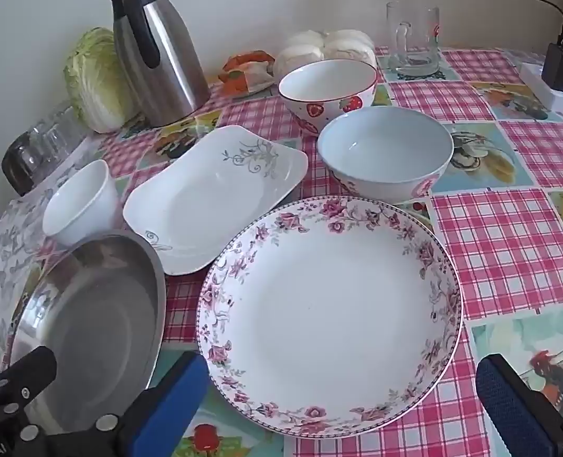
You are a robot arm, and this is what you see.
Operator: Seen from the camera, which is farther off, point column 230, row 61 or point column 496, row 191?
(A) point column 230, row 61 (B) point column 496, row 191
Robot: A
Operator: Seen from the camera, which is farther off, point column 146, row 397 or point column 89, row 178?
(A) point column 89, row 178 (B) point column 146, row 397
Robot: A
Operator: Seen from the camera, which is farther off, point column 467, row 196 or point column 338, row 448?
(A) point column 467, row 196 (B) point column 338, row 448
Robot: A
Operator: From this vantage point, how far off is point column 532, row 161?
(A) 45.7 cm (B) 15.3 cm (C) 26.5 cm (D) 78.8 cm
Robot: C
